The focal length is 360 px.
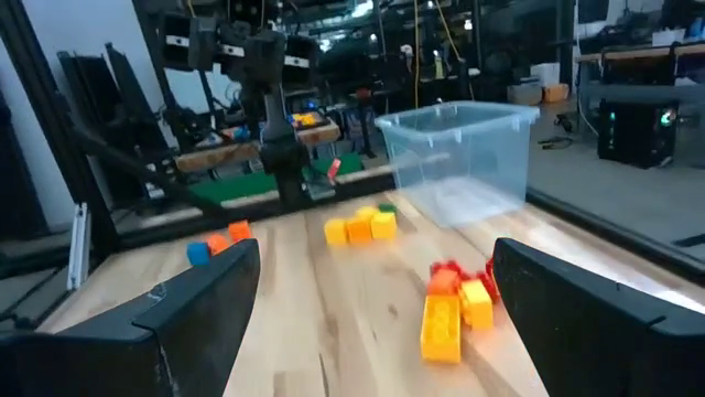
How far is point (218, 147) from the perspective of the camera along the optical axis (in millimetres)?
1854

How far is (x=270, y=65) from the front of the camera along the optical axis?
416mm

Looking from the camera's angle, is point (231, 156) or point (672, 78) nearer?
point (231, 156)

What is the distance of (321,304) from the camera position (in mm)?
415

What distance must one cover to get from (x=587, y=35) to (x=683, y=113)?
5.313 feet

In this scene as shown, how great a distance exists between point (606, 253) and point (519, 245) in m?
0.398

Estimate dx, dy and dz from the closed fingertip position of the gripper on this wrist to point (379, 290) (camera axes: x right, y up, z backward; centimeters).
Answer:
(2.3, -9.1, -31.1)

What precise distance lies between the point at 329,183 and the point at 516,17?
4.865 m

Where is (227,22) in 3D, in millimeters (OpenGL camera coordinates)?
(-151, 214, -437)

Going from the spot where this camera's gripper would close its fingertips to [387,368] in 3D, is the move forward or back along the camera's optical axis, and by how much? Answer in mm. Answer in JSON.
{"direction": "forward", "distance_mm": 201}

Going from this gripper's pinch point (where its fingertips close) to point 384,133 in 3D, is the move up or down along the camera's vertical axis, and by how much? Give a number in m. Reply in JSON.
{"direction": "up", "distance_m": 0.134}

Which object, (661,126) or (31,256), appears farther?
(661,126)

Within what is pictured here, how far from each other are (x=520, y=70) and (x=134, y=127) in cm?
457.8

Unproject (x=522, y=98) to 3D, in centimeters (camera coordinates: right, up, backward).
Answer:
(240.7, 137.5, -499.3)

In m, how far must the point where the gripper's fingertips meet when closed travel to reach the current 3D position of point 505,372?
0.243

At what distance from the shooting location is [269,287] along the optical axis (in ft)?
1.547

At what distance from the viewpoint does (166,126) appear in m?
2.312

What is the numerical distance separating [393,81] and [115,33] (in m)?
3.087

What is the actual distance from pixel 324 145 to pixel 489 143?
59.86 inches

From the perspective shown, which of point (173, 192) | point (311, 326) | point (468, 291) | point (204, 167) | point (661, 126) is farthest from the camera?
point (661, 126)

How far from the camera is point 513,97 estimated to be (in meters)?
4.850

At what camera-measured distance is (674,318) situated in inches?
2.45

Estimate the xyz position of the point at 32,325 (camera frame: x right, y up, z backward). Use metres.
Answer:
(-0.430, -0.174, -0.479)

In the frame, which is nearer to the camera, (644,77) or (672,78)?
(672,78)

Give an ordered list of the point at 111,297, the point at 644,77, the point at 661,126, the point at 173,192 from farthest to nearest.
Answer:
1. the point at 644,77
2. the point at 661,126
3. the point at 173,192
4. the point at 111,297

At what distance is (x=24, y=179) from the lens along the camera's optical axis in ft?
11.319

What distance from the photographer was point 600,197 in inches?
96.87
